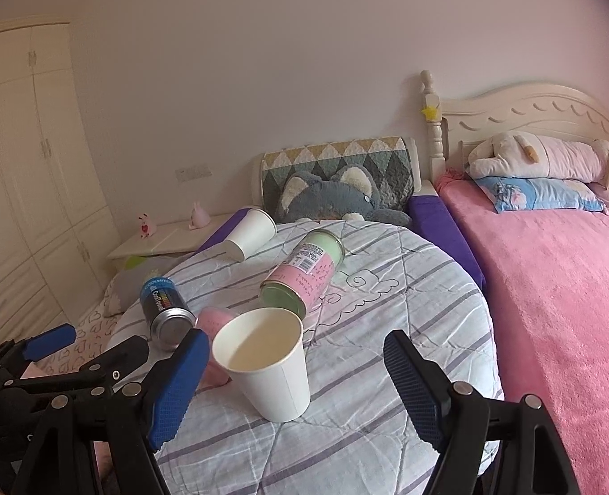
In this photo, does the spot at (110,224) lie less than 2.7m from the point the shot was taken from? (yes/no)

Yes.

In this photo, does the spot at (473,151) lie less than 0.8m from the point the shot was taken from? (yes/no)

No.

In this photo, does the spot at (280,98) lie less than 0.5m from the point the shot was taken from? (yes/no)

No.

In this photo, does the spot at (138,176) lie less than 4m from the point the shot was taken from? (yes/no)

Yes.

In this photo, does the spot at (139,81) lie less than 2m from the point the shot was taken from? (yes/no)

Yes.

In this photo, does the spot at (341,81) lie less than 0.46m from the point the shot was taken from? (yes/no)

No.

